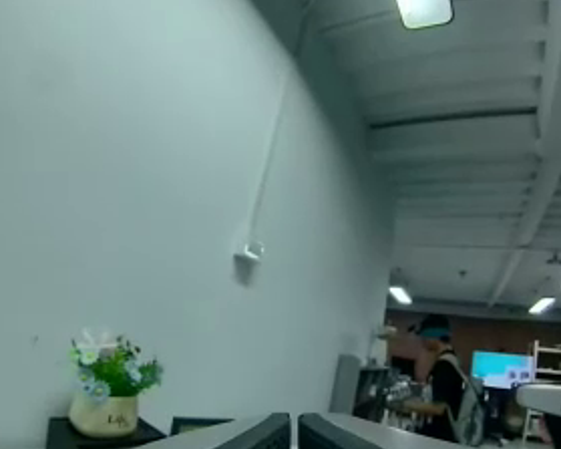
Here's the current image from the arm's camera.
Operator: What's the extra depth of point <533, 125> beyond point <230, 351>, in feet? Leave out the unit.
Robot: 2.2
Operator: What is the depth value of point <292, 301>, in feet? Leave out the unit.
Robot: 3.9
Operator: Could you estimate how far point <294, 131> is from the camera, in feet? Leave out the unit.
Robot: 4.0
